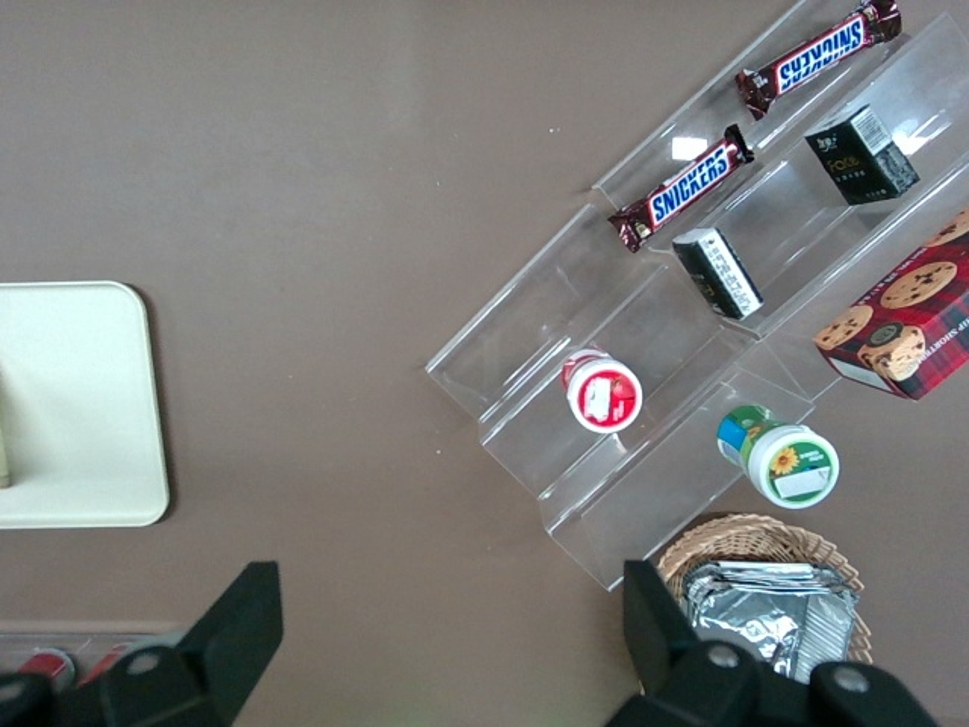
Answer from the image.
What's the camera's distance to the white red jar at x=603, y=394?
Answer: 41 cm
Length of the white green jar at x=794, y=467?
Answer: 8 cm
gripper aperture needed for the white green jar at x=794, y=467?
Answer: 5 cm
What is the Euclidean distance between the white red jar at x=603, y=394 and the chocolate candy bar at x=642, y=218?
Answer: 18 cm
